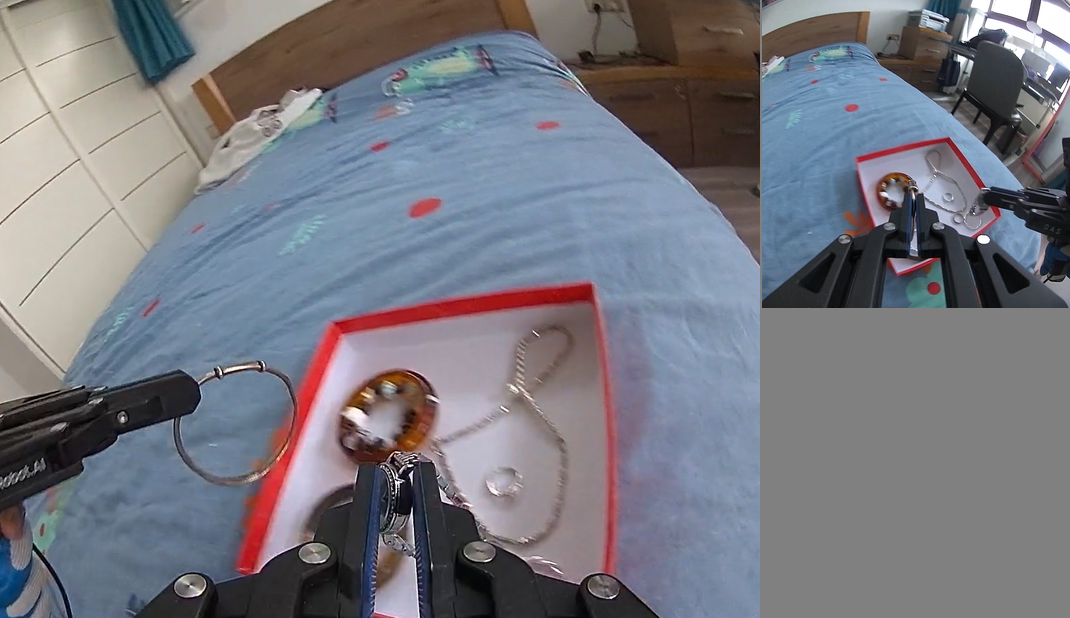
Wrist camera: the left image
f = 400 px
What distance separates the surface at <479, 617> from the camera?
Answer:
around 0.056 metres
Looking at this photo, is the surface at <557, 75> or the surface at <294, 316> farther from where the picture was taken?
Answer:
the surface at <557, 75>
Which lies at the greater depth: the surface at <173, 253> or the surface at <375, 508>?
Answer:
the surface at <173, 253>
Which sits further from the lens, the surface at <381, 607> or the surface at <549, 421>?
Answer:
the surface at <549, 421>
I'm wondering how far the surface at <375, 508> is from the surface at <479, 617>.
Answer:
around 0.041 metres
